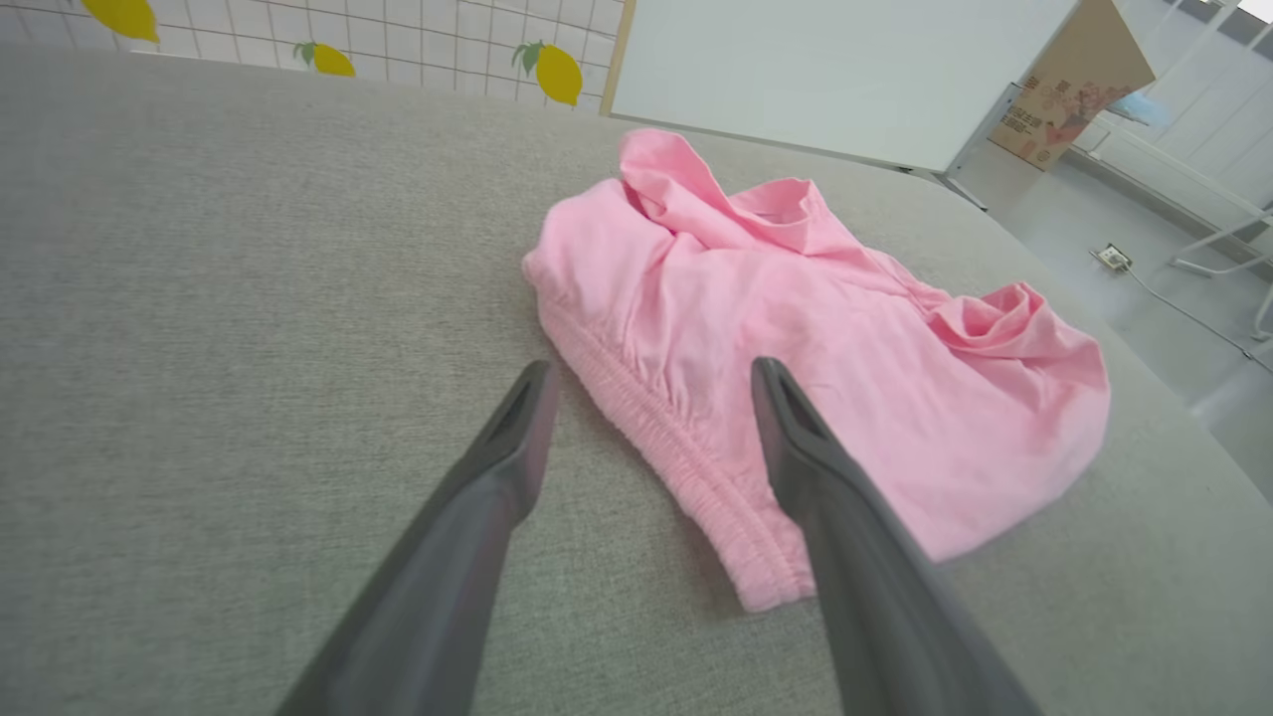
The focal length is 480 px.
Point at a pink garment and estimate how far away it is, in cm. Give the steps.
Location: (696, 279)
Endpoints: (672, 134), (974, 548)
Size in the image = √((974 − 672)² + (548 − 134)²) = 512 px
Physical size ≈ 22.3 cm
Distance = focal length × physical size ÷ size in the image = 480 × 22.3 ÷ 512 = 20.9 cm
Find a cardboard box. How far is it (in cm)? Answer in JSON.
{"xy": [1089, 71], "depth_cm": 201.0}
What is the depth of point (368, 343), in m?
0.173
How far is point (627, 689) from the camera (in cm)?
13.6
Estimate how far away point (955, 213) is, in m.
0.481
